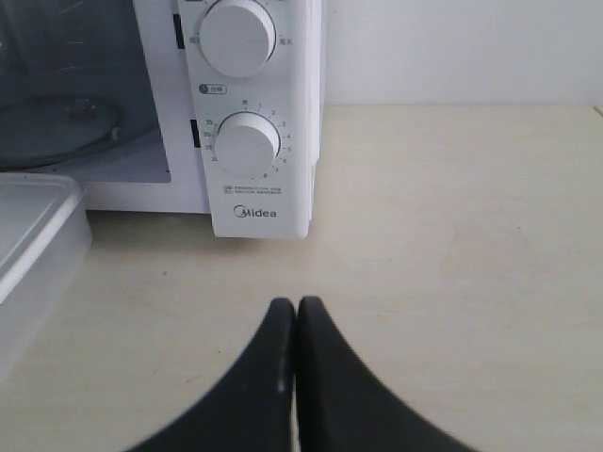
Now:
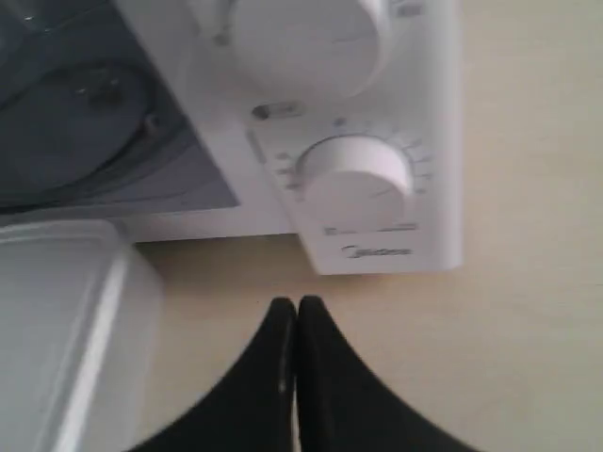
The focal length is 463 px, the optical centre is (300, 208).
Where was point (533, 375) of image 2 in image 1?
[341, 299]
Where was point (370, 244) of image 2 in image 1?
[253, 204]
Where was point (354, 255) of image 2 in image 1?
[241, 215]
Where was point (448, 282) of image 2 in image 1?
[302, 253]
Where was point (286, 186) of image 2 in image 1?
[208, 147]
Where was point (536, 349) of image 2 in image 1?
[346, 287]
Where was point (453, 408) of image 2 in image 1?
hidden
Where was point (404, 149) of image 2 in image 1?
[277, 127]
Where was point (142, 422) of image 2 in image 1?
[56, 316]
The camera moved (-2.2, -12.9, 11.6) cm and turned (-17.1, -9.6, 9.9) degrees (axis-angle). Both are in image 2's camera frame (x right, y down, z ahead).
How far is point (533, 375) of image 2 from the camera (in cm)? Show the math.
Match in image 1: (341, 299)
Lens distortion: small
Without the rotation = (341, 299) rotated by (17.1, 9.6, -9.9) degrees = (424, 145)
Parallax in y = 145 − 375 = -230 px
Pixels from centre = 145 − 208 = -63 px
Depth = (focal length × move down − pixels from centre × move ahead) ÷ parallax = (463 × (-12.9) − (-63) × 11.6) ÷ (-230) = (-5972.7 − (-730.8)) ÷ (-230) = -5241.9 ÷ (-230) = 22.8 cm
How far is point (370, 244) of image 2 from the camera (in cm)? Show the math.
Match in image 1: (253, 204)
Lens distortion: small
Without the rotation = (253, 204) rotated by (17.1, 9.6, -9.9) degrees = (318, 64)
Parallax in y = 64 − 244 = -180 px
Pixels from centre = 64 − 208 = -144 px
Depth = (focal length × move down − pixels from centre × move ahead) ÷ parallax = (463 × (-12.9) − (-144) × 11.6) ÷ (-180) = (-5972.7 − (-1670.4)) ÷ (-180) = -4302.3 ÷ (-180) = 23.9 cm
